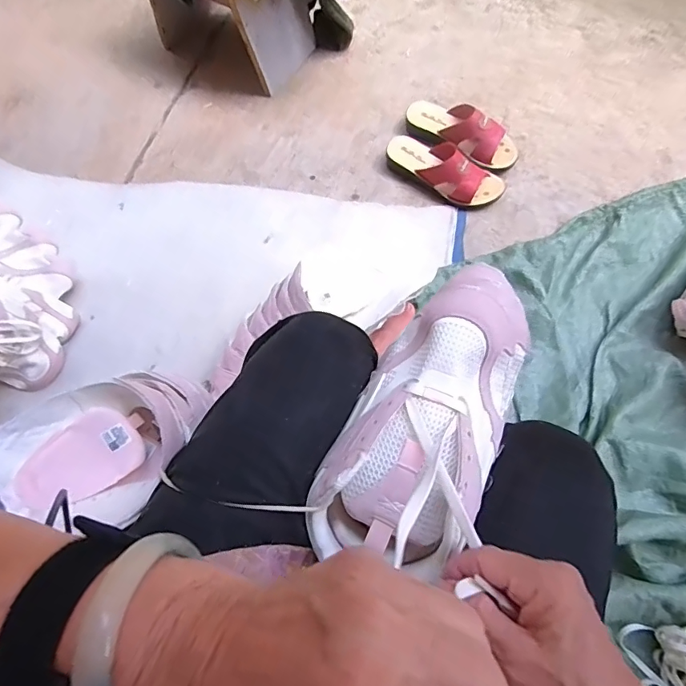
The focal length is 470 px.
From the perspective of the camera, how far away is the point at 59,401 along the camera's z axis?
20.27 inches

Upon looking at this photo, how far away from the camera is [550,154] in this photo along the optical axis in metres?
0.945

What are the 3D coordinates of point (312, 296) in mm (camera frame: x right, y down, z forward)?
(-47, -70, 710)

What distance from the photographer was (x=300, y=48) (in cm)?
100.4

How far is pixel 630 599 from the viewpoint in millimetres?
623

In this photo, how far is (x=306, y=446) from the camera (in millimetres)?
358

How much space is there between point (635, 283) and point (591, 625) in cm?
75.5

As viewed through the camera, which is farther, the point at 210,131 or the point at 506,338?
the point at 210,131

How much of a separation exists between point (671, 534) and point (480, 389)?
485mm

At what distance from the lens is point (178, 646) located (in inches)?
5.82

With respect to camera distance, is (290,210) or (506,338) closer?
(506,338)

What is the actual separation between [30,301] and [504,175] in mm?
896

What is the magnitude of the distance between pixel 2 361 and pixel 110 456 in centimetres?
37.9

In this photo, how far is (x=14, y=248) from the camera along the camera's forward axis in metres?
0.799

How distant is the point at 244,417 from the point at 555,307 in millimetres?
657

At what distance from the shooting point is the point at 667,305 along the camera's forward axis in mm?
781

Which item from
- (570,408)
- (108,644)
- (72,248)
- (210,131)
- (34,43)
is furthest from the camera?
(34,43)

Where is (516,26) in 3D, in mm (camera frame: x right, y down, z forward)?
(394, -719, 1065)

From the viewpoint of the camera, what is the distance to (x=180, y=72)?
1048mm

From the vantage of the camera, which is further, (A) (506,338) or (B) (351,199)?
(B) (351,199)

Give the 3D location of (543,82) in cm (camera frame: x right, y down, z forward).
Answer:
(42.9, -55.8, 100.1)

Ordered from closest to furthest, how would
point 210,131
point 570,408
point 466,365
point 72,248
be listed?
point 466,365 < point 570,408 < point 72,248 < point 210,131

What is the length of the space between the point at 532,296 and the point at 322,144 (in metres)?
0.516
